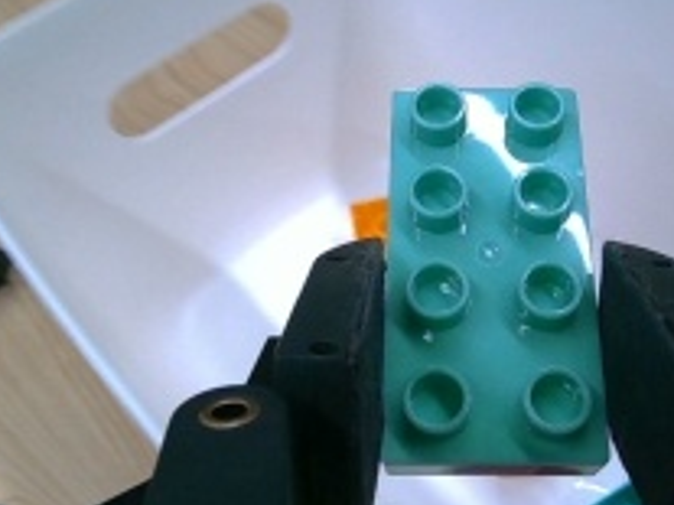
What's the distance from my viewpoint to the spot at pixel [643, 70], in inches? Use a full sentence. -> The image puts the spot at pixel [643, 70] at a depth of 8.8 inches.
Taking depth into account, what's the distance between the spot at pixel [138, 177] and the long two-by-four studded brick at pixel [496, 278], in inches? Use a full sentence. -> A string stretched from the spot at pixel [138, 177] to the long two-by-four studded brick at pixel [496, 278] would measure 8.2 inches.
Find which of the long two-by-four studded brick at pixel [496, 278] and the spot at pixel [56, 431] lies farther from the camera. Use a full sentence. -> When the long two-by-four studded brick at pixel [496, 278] and the spot at pixel [56, 431] are compared by camera distance, the farther is the spot at pixel [56, 431].
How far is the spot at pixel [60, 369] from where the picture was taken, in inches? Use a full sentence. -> In this image, the depth of the spot at pixel [60, 369] is roughly 13.4 inches.
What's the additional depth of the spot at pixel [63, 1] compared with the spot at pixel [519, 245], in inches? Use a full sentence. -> Relative to the camera, the spot at pixel [63, 1] is deeper than the spot at pixel [519, 245] by 4.9 inches.
